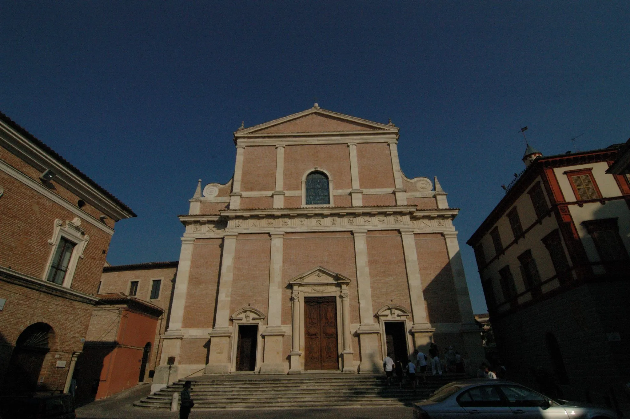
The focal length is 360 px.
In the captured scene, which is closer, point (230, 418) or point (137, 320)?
point (230, 418)

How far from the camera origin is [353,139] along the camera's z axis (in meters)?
24.7

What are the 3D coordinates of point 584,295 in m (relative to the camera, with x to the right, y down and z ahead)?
(11.29, 3.58, 14.85)

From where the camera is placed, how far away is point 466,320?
746 inches

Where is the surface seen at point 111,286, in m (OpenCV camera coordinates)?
(-16.06, 6.10, 28.08)

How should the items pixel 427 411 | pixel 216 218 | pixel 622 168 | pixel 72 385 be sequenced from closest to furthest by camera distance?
pixel 427 411 < pixel 622 168 < pixel 72 385 < pixel 216 218

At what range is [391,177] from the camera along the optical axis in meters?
23.2

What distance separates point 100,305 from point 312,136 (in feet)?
56.4

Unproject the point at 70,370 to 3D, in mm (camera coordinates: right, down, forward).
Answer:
(-9789, 6432, 14227)

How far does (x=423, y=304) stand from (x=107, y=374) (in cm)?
1801

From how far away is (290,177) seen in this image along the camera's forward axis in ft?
77.4

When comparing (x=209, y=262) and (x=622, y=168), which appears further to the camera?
(x=209, y=262)

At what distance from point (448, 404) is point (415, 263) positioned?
44.8ft

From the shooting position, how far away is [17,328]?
1209 centimetres

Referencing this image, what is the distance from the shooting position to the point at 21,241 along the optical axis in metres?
12.6

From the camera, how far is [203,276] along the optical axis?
20.8m

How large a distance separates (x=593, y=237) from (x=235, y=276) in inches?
694

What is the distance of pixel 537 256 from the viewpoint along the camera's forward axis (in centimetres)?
1872

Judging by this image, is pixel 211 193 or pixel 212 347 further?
pixel 211 193

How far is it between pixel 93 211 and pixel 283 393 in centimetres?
1176

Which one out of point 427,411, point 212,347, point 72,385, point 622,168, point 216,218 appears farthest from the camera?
point 216,218

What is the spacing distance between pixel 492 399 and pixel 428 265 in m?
14.0

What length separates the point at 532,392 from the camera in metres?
7.25
